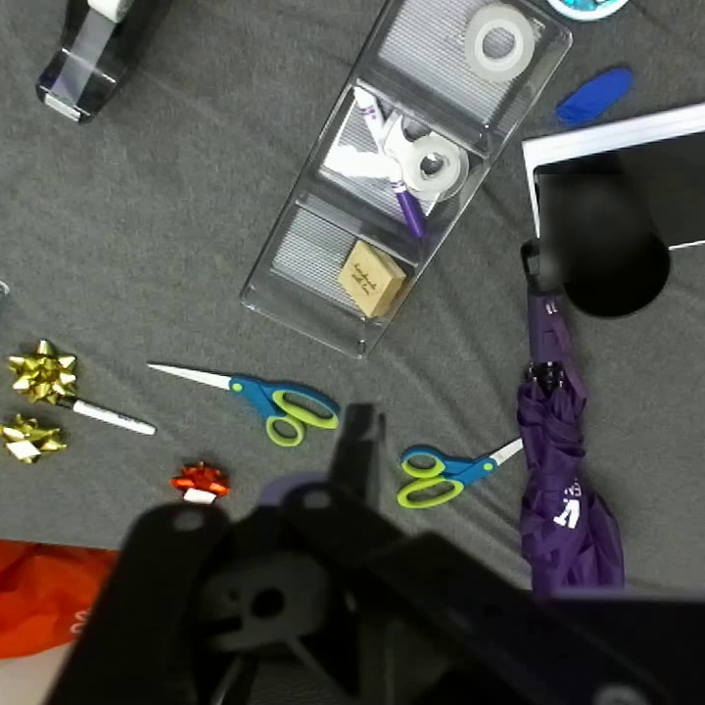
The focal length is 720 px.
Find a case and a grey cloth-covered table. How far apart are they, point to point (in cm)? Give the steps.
Case: at (288, 298), depth ≈ 70.6 cm
Grey cloth-covered table: at (164, 215), depth ≈ 65.6 cm
Offset in the image plane ≈ 12.5 cm
Depth offset = 70.6 − 65.6 = 5.0 cm
Total distance = √(offset in the image plane² + depth offset²) = √(12.5² + 5.0²) = 13.5 cm
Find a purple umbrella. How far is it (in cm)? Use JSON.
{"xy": [551, 461], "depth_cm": 76.2}
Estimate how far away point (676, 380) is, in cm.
75.9
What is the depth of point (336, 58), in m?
0.575
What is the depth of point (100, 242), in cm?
67.3
